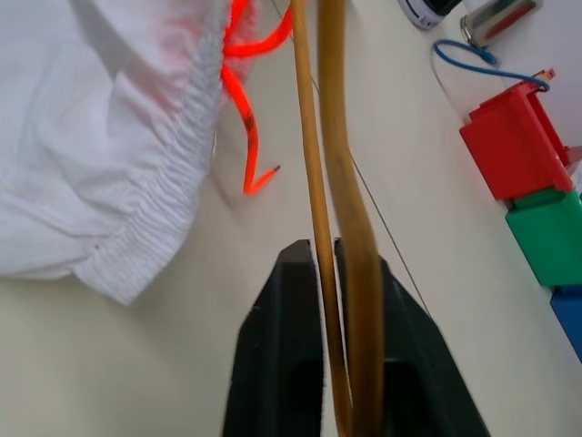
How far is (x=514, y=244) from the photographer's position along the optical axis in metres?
0.427

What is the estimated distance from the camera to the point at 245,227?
0.693ft

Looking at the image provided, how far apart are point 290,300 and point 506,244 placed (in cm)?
43.1

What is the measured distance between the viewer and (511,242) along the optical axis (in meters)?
0.424

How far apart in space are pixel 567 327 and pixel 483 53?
387 millimetres

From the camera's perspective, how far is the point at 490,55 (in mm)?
521

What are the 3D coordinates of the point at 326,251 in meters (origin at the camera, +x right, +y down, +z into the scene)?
(0.009, 0.007, 0.080)

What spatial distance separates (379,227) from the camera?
0.961ft

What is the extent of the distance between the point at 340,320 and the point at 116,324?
0.124 metres

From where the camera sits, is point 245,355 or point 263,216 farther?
point 263,216

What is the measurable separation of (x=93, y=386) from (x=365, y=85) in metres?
0.310

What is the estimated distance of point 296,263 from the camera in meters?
0.078

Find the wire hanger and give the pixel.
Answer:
(338, 164)

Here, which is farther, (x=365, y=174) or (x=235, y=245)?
(x=365, y=174)

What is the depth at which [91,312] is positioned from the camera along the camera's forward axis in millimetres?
154

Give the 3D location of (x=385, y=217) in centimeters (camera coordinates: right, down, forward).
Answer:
(8.1, -0.1, 30.0)

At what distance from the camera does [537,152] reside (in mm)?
377

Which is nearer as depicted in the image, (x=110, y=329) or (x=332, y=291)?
(x=332, y=291)
